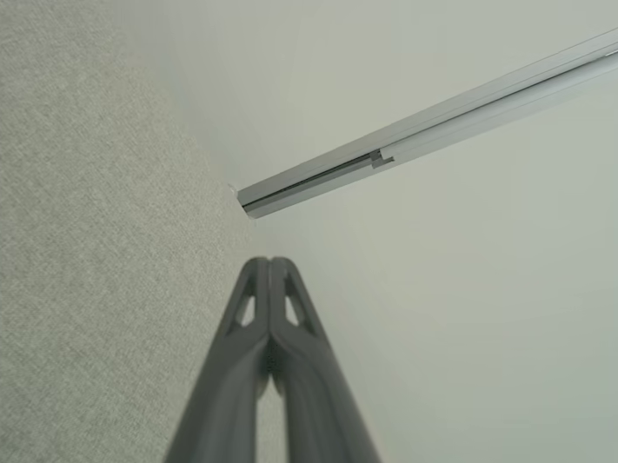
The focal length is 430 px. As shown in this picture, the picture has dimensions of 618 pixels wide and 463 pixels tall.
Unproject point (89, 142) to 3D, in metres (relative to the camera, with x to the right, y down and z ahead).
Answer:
(-0.129, -0.052, 0.241)

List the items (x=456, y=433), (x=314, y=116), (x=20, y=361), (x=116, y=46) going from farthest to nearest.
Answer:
(x=456, y=433) → (x=314, y=116) → (x=116, y=46) → (x=20, y=361)

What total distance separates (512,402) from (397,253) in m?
0.440

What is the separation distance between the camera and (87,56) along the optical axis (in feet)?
0.900

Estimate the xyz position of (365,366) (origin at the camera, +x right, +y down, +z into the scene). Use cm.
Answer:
(11.7, 28.6, 90.5)

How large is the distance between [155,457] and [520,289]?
2.384 feet

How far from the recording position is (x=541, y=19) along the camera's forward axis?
0.572 meters

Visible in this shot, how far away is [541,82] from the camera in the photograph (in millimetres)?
616

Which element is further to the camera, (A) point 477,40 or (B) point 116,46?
(A) point 477,40

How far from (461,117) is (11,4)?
575 millimetres

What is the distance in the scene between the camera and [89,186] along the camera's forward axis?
0.750 feet

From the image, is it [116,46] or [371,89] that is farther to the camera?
[371,89]

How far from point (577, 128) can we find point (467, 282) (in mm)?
299

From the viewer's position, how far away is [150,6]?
0.602m

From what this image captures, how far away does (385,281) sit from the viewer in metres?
0.799

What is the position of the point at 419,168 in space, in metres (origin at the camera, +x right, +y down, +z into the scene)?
(0.172, -0.100, 0.692)

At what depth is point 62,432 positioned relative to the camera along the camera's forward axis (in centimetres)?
16.6

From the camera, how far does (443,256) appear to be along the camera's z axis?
0.762 m

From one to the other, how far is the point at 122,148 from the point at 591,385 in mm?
967

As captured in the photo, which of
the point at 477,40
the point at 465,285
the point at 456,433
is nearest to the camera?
the point at 477,40

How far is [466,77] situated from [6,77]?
57.1 centimetres

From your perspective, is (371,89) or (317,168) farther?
(317,168)

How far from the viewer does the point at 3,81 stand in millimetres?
202
